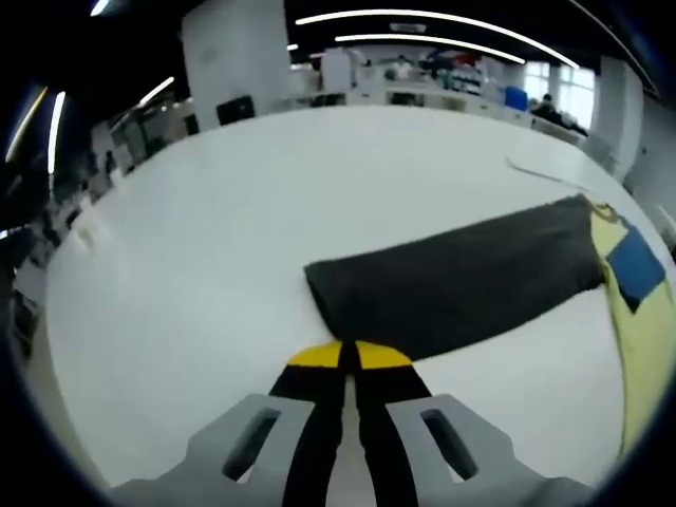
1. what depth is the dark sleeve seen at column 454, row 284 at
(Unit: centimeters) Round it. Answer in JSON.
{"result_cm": 15}
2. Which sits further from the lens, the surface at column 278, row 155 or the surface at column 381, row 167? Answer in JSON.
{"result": "surface at column 278, row 155"}
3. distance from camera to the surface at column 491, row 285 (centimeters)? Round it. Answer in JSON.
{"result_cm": 14}
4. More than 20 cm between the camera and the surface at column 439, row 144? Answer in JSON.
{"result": true}
